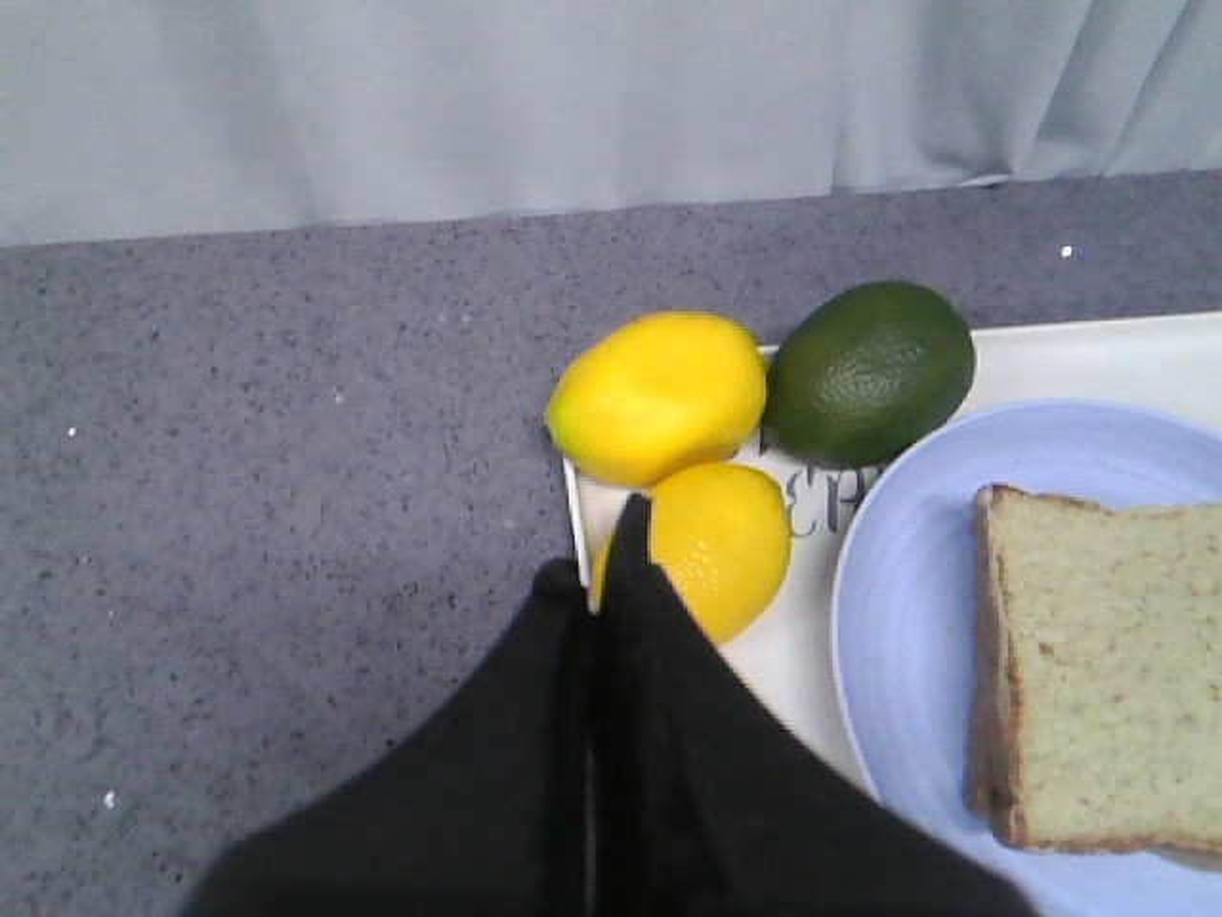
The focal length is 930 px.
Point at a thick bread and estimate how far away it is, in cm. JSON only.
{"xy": [1096, 702], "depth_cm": 28.9}
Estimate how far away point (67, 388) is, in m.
0.377
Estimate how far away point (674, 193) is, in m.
0.453
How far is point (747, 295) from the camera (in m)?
0.432
